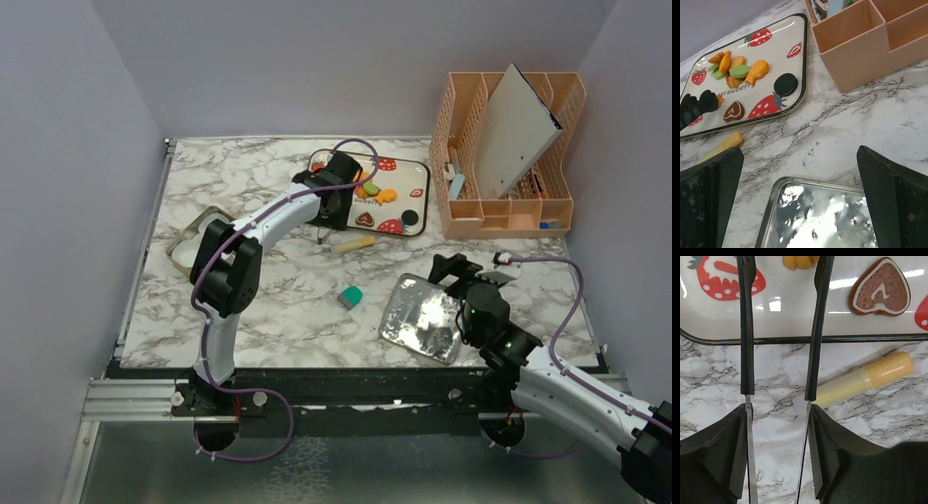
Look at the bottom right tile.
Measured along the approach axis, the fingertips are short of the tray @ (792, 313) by 9 cm.
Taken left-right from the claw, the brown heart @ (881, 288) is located 8 cm right.
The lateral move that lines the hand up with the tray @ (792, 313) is 1 cm right.
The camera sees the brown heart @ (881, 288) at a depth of 17 cm.
